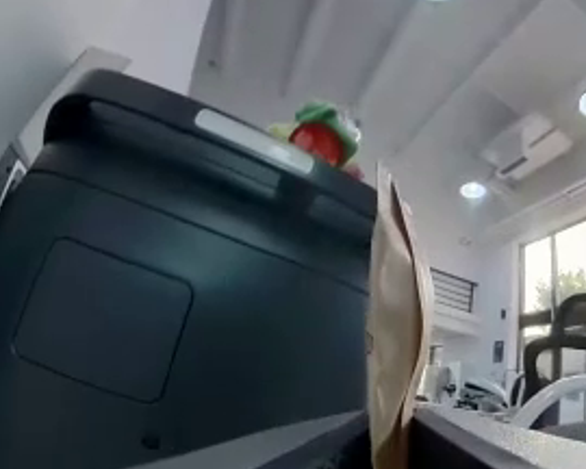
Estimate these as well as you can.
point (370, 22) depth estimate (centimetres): 425.8
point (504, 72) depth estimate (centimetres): 380.6
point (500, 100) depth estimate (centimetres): 424.2
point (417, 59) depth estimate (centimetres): 431.8
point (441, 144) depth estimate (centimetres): 550.8
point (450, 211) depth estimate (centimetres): 629.2
